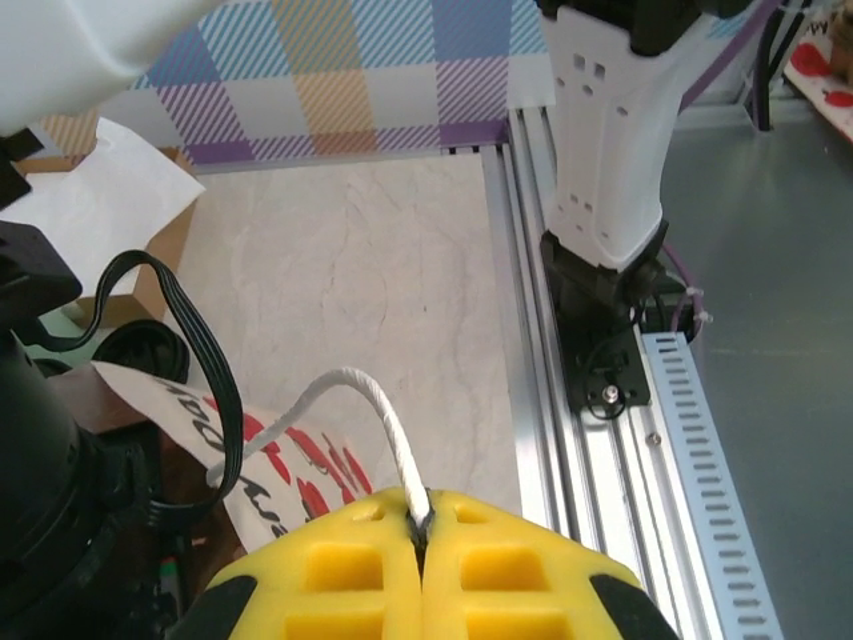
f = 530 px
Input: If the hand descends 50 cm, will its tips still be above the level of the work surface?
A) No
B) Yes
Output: A
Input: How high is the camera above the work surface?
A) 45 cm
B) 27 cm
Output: A
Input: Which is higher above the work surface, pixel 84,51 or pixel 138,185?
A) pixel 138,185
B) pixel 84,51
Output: B
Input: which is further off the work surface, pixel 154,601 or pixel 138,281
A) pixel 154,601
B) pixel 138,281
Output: A
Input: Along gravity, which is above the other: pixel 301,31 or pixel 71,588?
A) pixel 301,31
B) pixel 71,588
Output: B
